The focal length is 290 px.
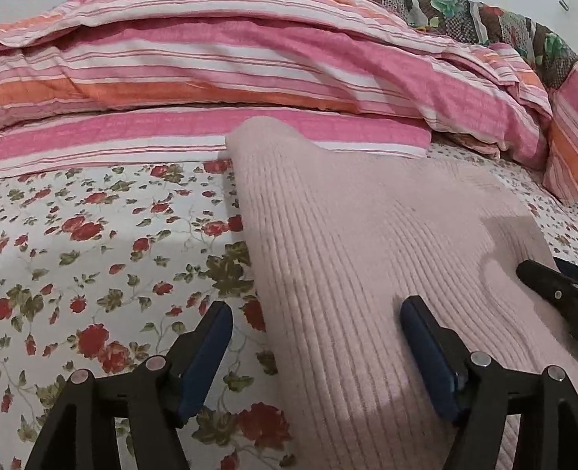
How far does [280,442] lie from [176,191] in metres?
0.197

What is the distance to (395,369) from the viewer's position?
8.8 cm

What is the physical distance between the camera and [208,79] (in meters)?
0.283

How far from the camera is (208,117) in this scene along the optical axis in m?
0.298

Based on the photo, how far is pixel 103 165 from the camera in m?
0.238

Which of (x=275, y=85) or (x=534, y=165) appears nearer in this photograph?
(x=275, y=85)

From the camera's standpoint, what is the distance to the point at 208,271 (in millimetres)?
161

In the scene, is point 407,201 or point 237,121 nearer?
point 407,201

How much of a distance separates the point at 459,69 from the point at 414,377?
0.453m

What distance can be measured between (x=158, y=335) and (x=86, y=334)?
4.1 cm

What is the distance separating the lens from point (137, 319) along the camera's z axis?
0.415ft

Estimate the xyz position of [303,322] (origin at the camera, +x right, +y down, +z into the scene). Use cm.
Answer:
(0.5, 3.4, 10.8)

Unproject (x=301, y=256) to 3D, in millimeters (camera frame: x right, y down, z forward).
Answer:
(5, 10, 128)

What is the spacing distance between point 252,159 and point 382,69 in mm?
227

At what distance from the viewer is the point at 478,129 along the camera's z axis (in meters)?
0.348

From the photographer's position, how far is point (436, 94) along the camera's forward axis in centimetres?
31.6

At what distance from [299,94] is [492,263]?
28.5 centimetres

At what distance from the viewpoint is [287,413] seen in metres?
0.097

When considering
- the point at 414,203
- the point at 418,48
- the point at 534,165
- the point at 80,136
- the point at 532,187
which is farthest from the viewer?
the point at 534,165

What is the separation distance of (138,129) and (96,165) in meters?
0.064

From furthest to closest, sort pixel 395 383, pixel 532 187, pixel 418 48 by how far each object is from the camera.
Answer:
pixel 532 187, pixel 418 48, pixel 395 383

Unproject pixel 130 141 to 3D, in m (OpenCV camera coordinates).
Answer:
(-0.169, -0.097, 0.257)

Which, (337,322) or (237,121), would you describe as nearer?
(337,322)
